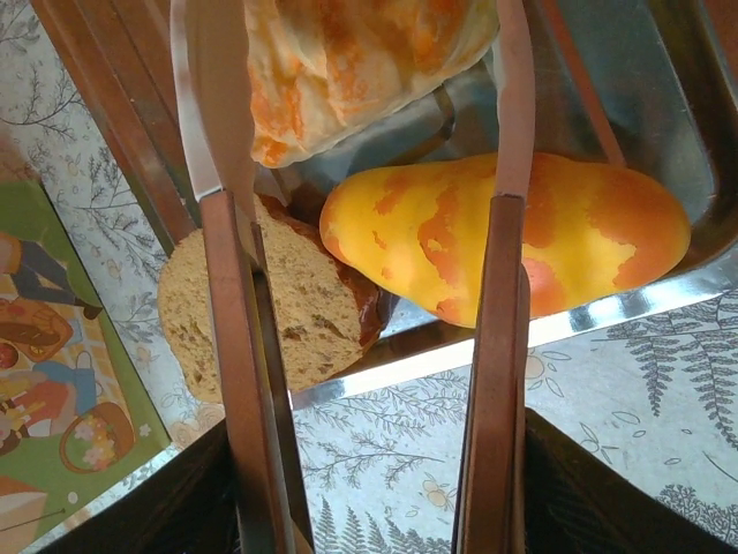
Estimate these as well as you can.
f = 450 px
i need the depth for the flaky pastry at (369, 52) roughly 13.3 centimetres
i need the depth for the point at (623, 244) roughly 12.8 centimetres
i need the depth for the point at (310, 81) roughly 14.4 centimetres
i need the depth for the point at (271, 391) roughly 8.5 centimetres
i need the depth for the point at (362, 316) roughly 19.3 centimetres
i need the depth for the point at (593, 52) roughly 14.4 centimetres
